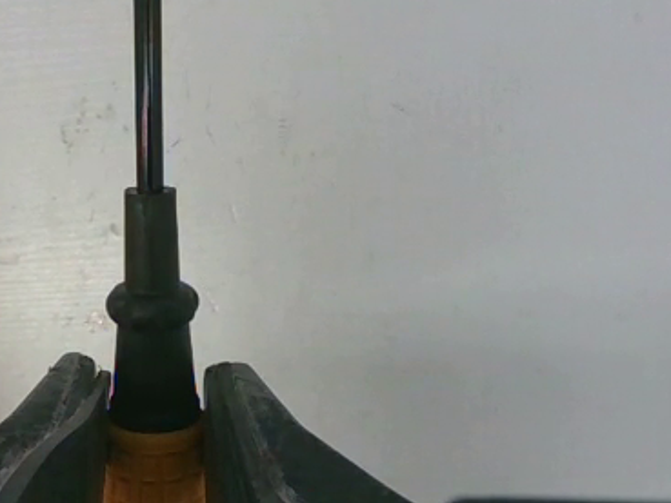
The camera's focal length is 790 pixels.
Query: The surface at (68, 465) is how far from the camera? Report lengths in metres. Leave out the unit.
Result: 0.093
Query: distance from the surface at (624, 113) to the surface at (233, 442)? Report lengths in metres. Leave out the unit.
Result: 0.343
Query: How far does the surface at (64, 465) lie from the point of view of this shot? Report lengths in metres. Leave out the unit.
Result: 0.091
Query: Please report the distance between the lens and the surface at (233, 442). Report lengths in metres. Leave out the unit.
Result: 0.098
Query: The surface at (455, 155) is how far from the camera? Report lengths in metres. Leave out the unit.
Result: 0.386
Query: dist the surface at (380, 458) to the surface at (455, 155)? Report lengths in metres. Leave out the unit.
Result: 0.144
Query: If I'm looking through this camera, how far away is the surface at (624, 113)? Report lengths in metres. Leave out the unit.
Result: 0.398
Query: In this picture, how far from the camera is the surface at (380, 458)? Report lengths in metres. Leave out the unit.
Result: 0.371
